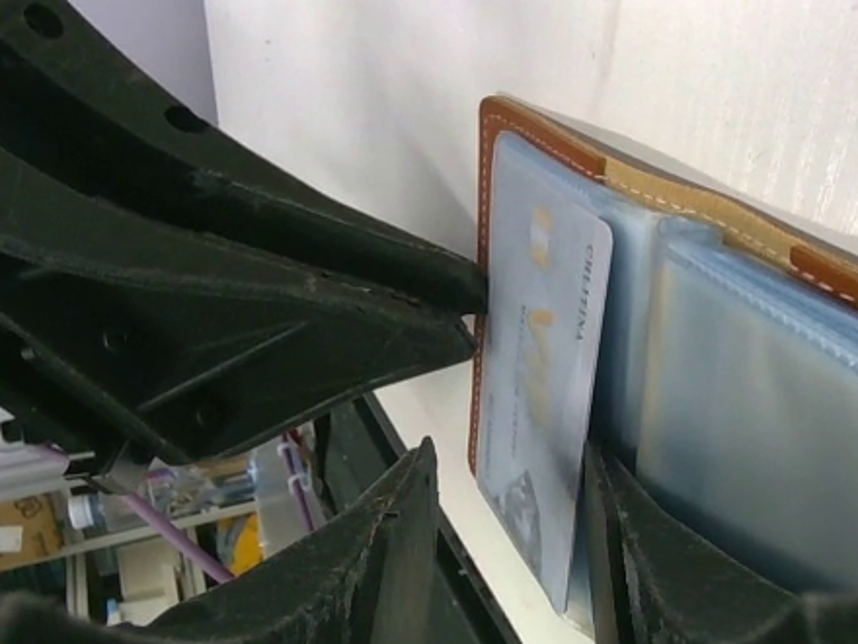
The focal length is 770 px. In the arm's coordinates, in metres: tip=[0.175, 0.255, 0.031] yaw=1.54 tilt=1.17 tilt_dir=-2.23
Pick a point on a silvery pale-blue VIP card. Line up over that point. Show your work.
Silvery pale-blue VIP card: at (550, 248)
Where the gripper would land: (558, 455)
Offset right in the picture ≈ -0.002 m
Offset up in the picture ≈ 0.042 m
Picture right, in the arm's axes = (cos(yaw), sin(yaw)) = (cos(1.54), sin(1.54)) = (0.031, 1.000)
Picture up, in the arm's axes = (-sin(yaw), cos(yaw)) = (-1.000, 0.031)
Move = offset right × picture right + offset up × picture up = -0.002 × (0.031, 1.000) + 0.042 × (-1.000, 0.031) = (-0.042, -0.001) m
New position = tip + move = (0.175, 0.255) + (-0.042, -0.001) = (0.133, 0.254) m
Length of the move = √((-0.042)² + (-0.001)²) = 0.042 m
Lined up already (within 0.02 m)? 0.042 ≥ 0.02, so no
